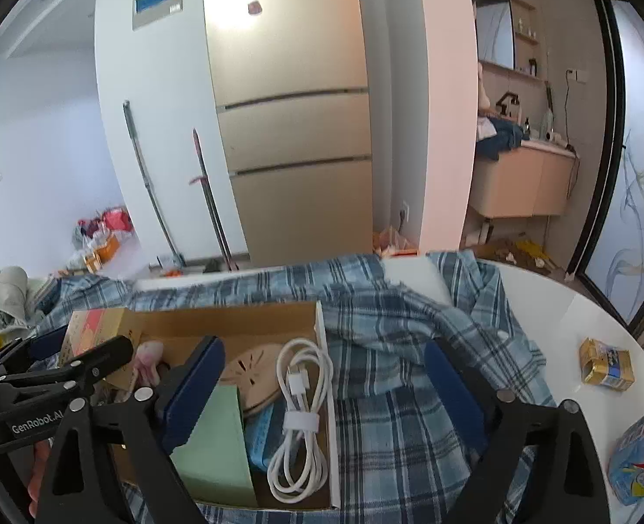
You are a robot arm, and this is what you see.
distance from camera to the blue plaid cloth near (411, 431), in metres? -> approx. 0.173m
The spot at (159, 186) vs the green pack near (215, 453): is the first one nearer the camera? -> nope
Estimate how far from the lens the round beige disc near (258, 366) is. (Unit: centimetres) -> approx. 20.3cm
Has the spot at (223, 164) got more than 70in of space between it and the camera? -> nope
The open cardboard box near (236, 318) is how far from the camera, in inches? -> approx. 10.2in
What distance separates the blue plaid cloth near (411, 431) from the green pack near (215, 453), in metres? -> approx. 0.149m
